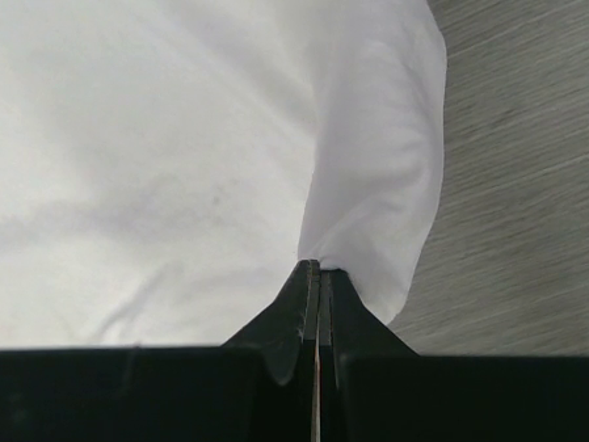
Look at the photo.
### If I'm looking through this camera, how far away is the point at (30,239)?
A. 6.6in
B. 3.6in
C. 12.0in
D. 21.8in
C

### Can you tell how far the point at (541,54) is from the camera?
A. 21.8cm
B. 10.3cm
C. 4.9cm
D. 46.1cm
A

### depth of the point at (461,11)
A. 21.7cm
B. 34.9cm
A

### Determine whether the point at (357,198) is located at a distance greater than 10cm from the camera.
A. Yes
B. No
A

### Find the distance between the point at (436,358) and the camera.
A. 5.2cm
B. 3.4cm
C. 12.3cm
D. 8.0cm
B

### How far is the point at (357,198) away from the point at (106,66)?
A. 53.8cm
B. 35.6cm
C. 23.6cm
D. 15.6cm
D

